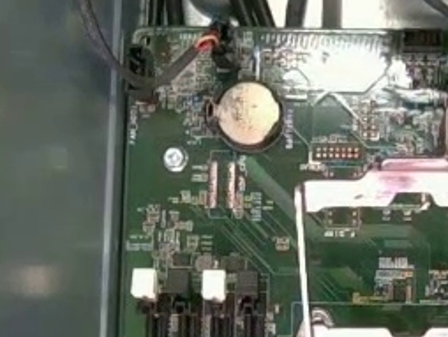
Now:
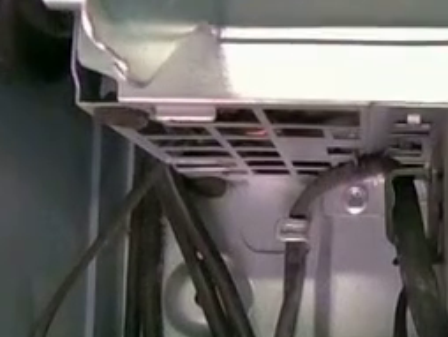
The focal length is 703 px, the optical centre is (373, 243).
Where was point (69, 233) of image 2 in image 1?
out of view
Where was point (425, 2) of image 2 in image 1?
out of view
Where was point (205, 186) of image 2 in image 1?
out of view
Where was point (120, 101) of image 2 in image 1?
out of view
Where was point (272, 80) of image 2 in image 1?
out of view
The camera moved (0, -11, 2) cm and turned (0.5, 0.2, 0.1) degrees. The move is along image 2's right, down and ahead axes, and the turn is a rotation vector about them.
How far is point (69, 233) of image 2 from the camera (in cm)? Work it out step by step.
In image 1: out of view, so can't triangulate
Depth ~ 18.9 cm
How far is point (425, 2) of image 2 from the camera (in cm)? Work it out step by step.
In image 1: out of view, so can't triangulate
Depth ~ 13.4 cm
